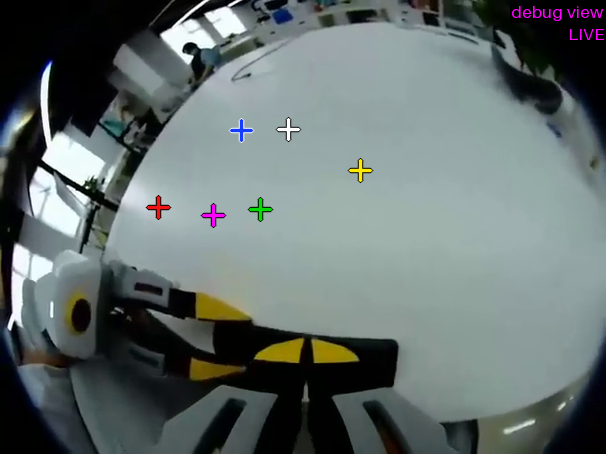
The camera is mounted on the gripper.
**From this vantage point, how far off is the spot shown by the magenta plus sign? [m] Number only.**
0.226

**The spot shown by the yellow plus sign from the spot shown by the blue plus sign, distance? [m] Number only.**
0.219

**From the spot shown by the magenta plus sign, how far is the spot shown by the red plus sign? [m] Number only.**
0.191

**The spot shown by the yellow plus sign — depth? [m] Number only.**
0.173

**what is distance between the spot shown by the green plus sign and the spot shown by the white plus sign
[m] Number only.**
0.123

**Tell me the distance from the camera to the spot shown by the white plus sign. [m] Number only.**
0.233

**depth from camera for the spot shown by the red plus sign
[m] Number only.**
0.307

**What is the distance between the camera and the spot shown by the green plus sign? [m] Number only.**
0.199

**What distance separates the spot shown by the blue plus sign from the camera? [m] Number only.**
0.278

